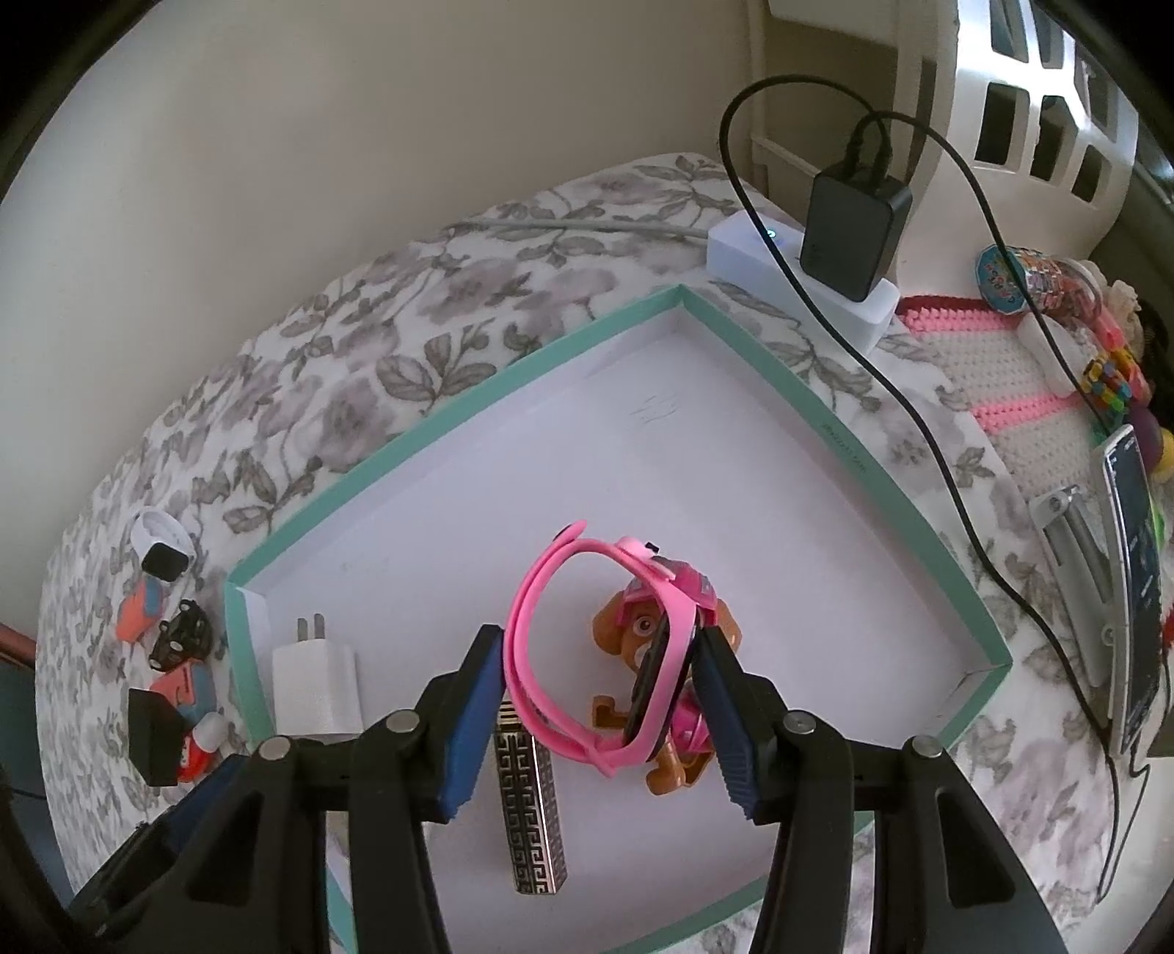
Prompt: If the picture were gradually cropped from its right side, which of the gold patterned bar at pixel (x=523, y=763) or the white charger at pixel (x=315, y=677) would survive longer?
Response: the white charger

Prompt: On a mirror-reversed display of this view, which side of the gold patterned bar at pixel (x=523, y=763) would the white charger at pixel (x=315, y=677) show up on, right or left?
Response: right

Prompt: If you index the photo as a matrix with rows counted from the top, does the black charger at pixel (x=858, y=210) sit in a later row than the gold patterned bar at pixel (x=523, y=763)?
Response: no

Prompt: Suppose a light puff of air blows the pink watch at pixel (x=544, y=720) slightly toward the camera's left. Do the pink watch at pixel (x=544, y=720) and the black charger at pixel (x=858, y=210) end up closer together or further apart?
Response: further apart

